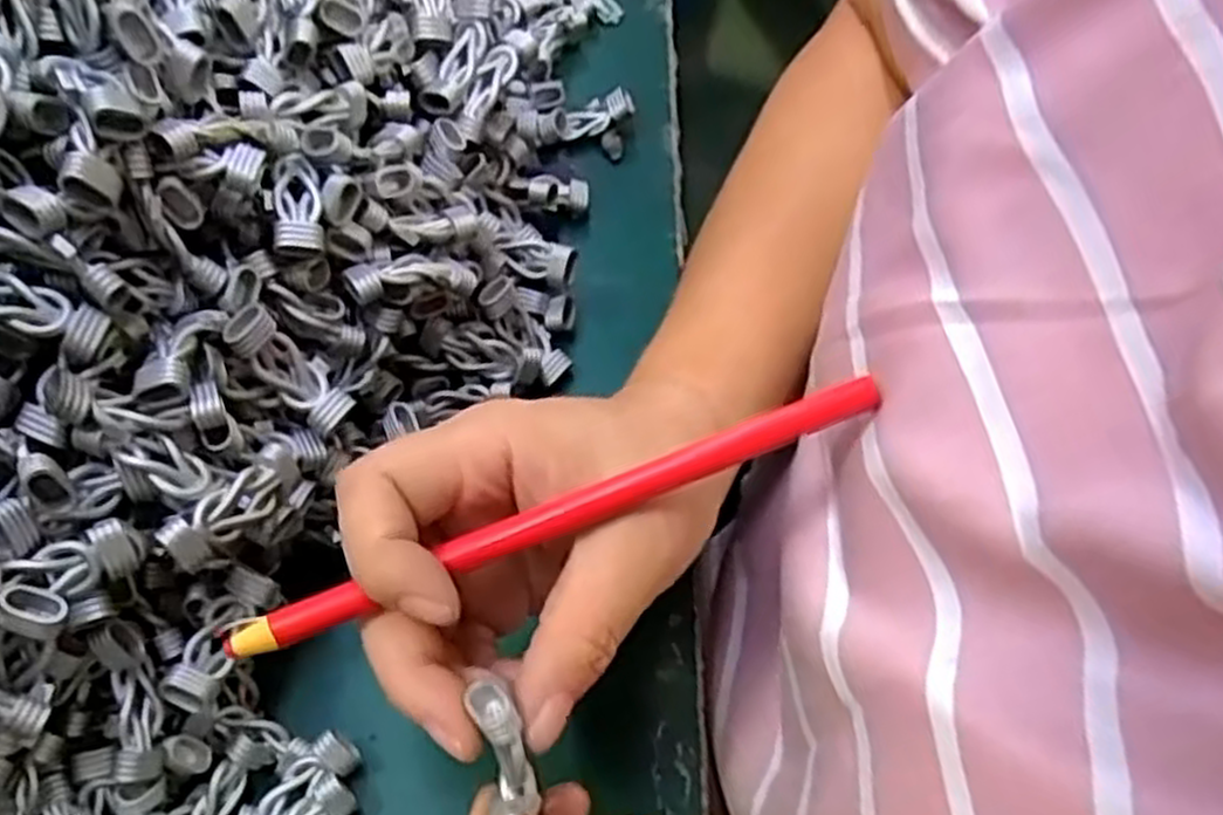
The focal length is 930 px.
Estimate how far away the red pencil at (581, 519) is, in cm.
22.6
